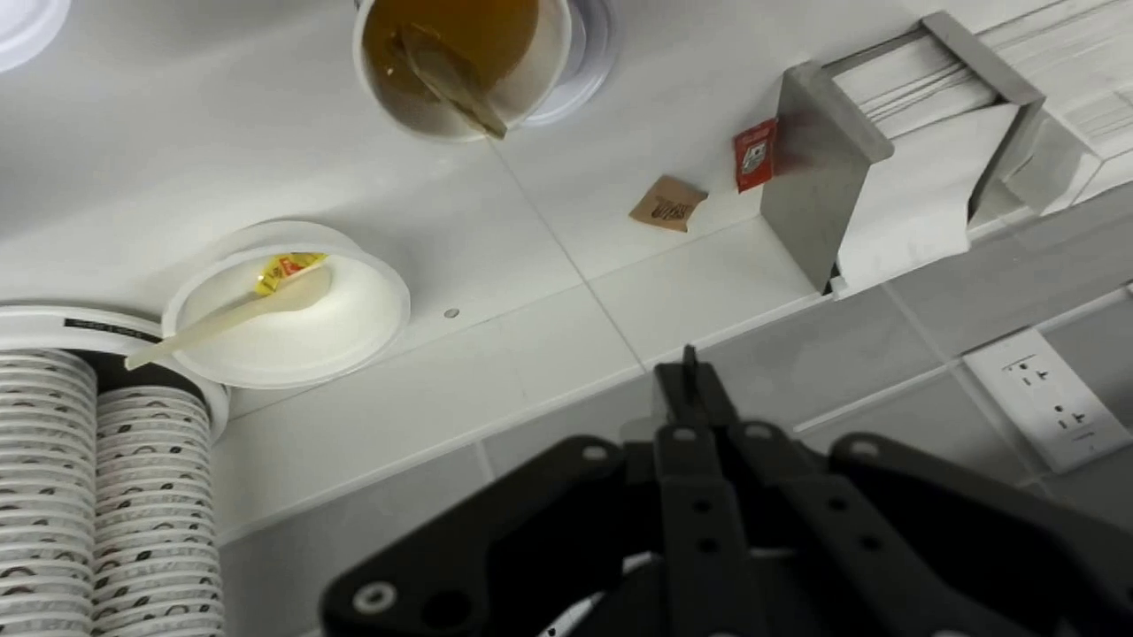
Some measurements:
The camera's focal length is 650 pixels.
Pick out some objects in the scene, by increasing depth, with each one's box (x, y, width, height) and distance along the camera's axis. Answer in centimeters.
1. white bowl: [352, 0, 220, 142], 29.1 cm
2. cup of brown liquid: [353, 0, 219, 142], 29.6 cm
3. white bowl: [0, 594, 92, 24], 33.7 cm
4. stack of paper cups: [0, 350, 96, 287], 40.2 cm
5. white plastic lid: [523, 0, 98, 127], 40.6 cm
6. stack of paper cups: [94, 387, 129, 250], 42.0 cm
7. yellow packet: [255, 253, 73, 43], 44.9 cm
8. white spoon: [125, 265, 206, 105], 47.4 cm
9. white bowl: [162, 221, 247, 168], 49.2 cm
10. white electrical outlet: [963, 329, 170, 143], 54.7 cm
11. red packet: [734, 119, 43, 74], 54.8 cm
12. brown packet: [629, 176, 79, 57], 56.8 cm

